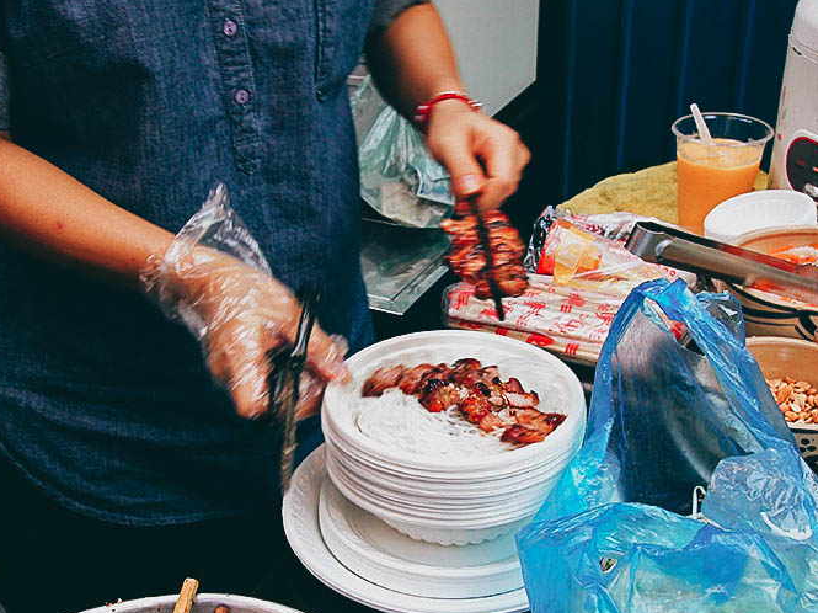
What's the range from the camera to the metal tongs at column 741, row 265? Roughly is fine. Its depth is about 106 cm.
What's the range from the camera to the blue plastic bag at column 686, row 561? Roughly is fine. Its depth is about 67 cm.
What's the range from the camera to the clear plastic glove? Roughly is fine. Its depth is about 85 cm.
What's the range from the camera to the surface at column 54, row 223? Roughly is fine. Its depth is about 94 cm.
What's the range from the camera to the surface at column 212, row 457? Roughly is fine. Its depth is about 118 cm.
What's the range from the camera to the surface at column 463, row 396? Roughly is fine. Its depth is about 97 cm.
Compute the depth of the surface at column 415, row 435 in camera coordinates. Roughly is fine. It's about 93 cm away.
